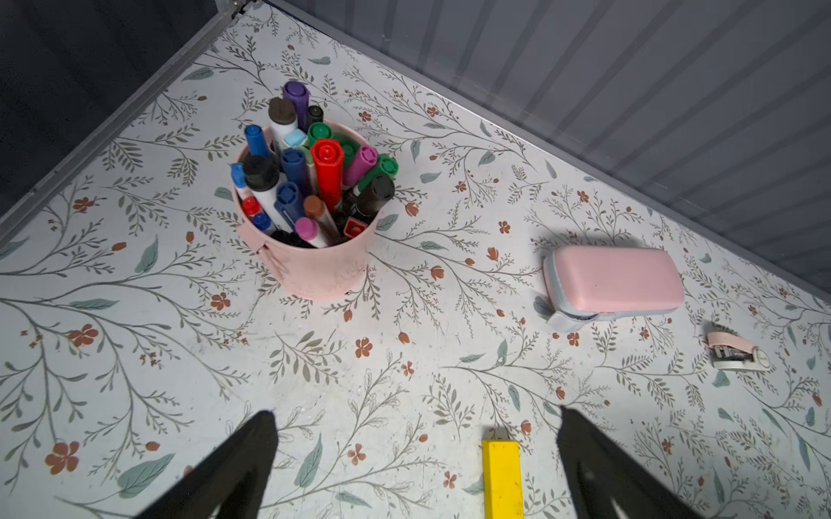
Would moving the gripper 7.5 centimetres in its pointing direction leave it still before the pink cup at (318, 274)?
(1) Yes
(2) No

1

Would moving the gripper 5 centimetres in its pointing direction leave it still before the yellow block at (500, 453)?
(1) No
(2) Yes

2

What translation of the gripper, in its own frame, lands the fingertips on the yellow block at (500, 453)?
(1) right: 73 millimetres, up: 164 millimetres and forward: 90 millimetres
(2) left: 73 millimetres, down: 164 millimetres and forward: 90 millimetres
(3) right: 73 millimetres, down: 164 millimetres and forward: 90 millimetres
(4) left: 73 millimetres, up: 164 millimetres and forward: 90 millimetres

3

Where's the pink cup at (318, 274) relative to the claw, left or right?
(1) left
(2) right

1

